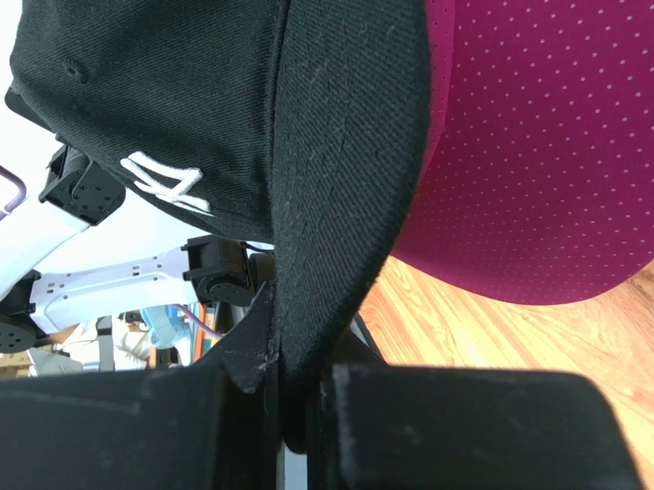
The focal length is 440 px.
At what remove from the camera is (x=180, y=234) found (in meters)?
0.89

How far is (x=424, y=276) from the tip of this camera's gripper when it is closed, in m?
0.22

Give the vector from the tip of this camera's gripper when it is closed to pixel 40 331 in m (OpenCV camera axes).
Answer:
(-0.348, 0.091, 0.375)

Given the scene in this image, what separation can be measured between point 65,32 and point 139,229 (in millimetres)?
763

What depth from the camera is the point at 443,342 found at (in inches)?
13.02

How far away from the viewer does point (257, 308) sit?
0.384 ft

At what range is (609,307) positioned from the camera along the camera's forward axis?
215 millimetres

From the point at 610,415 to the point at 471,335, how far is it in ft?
0.94

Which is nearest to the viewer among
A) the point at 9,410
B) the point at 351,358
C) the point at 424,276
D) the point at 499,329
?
the point at 9,410

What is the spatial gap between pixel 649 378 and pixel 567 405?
0.694ft

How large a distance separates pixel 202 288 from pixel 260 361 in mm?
489

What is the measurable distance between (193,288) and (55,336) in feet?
0.63

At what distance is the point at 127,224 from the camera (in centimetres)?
83.4

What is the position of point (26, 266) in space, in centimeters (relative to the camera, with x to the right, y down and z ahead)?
(-32.6, 2.3, 45.6)

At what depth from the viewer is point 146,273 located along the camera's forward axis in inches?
21.12

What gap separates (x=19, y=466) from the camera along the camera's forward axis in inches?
1.14

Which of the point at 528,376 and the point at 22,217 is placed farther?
the point at 22,217

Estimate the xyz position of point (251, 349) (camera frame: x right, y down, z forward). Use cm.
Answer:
(-1.5, 2.1, 8.8)

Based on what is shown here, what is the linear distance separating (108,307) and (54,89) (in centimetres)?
44.5

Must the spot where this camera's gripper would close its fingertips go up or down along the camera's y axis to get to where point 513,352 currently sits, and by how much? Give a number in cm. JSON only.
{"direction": "down", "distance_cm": 4.8}

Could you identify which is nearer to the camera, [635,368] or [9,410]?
[9,410]

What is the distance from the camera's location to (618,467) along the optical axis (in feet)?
0.10

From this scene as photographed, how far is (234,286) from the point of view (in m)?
0.55

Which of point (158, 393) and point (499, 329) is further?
point (499, 329)

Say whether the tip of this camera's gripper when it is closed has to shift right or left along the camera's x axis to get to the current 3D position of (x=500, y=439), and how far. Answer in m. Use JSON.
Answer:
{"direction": "right", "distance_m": 0.021}

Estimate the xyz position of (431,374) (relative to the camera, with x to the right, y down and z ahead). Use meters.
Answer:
(0.008, 0.010, 0.034)

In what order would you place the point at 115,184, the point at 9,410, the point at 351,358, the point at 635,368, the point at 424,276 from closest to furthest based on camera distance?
the point at 9,410, the point at 351,358, the point at 635,368, the point at 424,276, the point at 115,184
